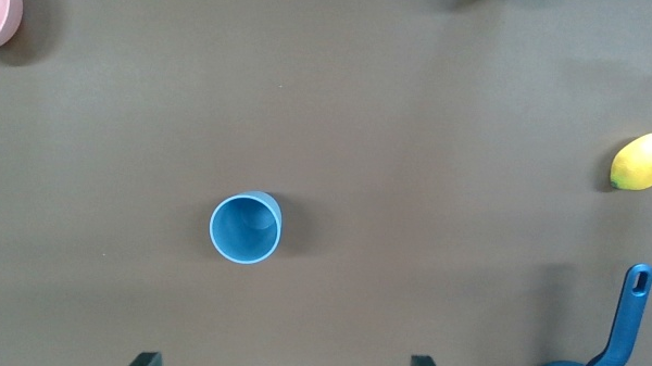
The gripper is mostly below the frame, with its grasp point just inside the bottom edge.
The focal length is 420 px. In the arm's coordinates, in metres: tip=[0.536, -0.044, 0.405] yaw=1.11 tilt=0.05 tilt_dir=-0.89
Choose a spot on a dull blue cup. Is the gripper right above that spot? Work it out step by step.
Dull blue cup: at (245, 228)
Spot straight below the gripper: (313, 207)
Offset right in the image ≈ -0.091 m
Offset up in the image ≈ -0.026 m
Image right, in the arm's axes = (cos(yaw), sin(yaw)) = (cos(1.11), sin(1.11)) = (0.445, 0.896)
Image up, in the arm's axes = (-sin(yaw), cos(yaw)) = (-0.896, 0.445)
Move = offset right × image right + offset up × image up = -0.091 × (0.445, 0.896) + (-0.026) × (-0.896, 0.445) = (-0.017, -0.093) m
New position = tip + move = (0.536, -0.044) + (-0.017, -0.093) = (0.519, -0.137) m
Distance to move = √((-0.017)² + (-0.093)²) = 0.095 m
Lined up (within 0.02 m)? 0.095 ≥ 0.02, so no
